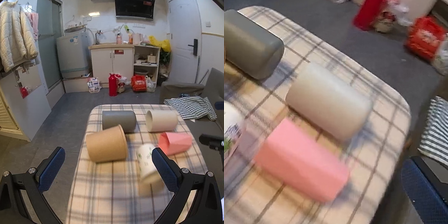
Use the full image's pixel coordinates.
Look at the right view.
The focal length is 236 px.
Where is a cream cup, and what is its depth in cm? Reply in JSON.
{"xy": [328, 106], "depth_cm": 29.1}
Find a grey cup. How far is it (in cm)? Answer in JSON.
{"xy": [247, 49], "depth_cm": 31.5}
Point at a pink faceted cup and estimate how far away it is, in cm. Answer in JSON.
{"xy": [301, 164], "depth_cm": 23.4}
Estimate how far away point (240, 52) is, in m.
0.320
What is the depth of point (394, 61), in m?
1.466
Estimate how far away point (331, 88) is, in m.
0.295
